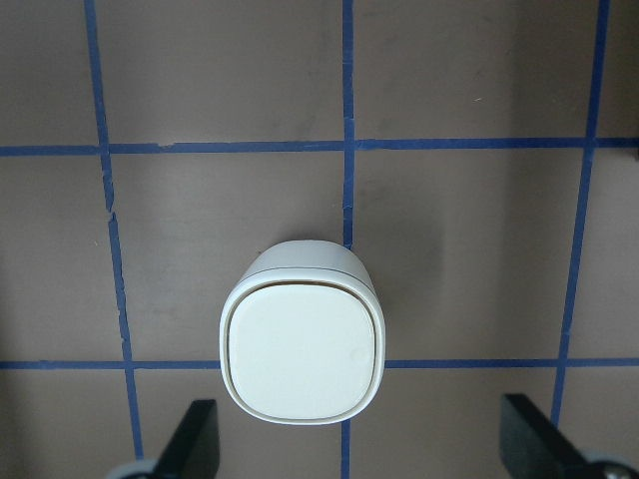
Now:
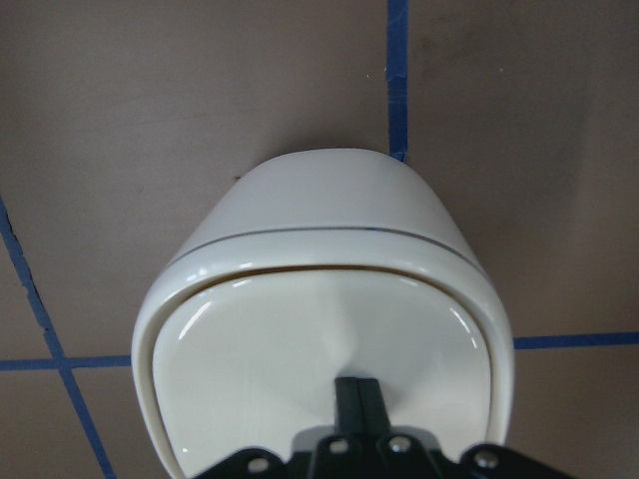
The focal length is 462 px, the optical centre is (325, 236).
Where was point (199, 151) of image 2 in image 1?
[240, 236]
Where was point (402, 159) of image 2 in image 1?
[349, 248]
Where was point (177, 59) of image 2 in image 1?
[236, 190]
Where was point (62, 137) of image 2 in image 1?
[166, 223]
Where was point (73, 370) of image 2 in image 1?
[134, 370]
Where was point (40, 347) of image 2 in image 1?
[117, 353]
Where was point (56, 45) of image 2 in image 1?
[174, 178]
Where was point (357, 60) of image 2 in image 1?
[328, 197]
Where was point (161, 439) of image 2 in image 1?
[226, 365]
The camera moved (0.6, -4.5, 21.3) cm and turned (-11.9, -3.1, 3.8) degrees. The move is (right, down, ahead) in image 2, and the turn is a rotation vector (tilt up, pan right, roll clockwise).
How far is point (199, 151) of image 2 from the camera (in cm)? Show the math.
In image 1: (240, 236)
Lens distortion: small
With the camera's turn undone = (240, 236) rotated by (11.9, 3.1, -3.8) degrees = (261, 144)
Parallax in x = 261 - 199 = 62 px
Pixels from centre = 261 - 325 = -64 px
Depth = (focal length × move right - pixels from centre × move ahead) / parallax = (462 × 0.6 - (-64) × 21.3) / 62 = (277.2 - (-1363.2)) / 62 = 1640.4 / 62 = 26.5 cm
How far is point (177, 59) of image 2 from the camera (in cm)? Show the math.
In image 1: (236, 190)
Lens distortion: small
With the camera's turn undone = (236, 190) rotated by (11.9, 3.1, -3.8) degrees = (252, 96)
Parallax in x = 252 - 177 = 75 px
Pixels from centre = 252 - 325 = -73 px
Depth = (focal length × move right - pixels from centre × move ahead) / parallax = (462 × 0.6 - (-73) × 21.3) / 75 = (277.2 - (-1554.9)) / 75 = 1832.1 / 75 = 24.4 cm
